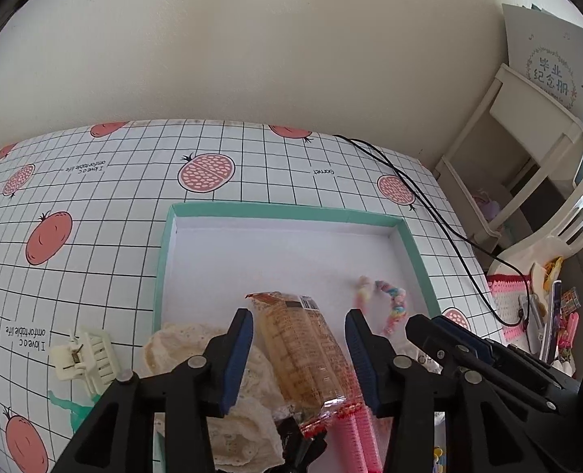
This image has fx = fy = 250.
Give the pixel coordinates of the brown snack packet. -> (306,350)
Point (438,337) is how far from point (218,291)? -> 15.4cm
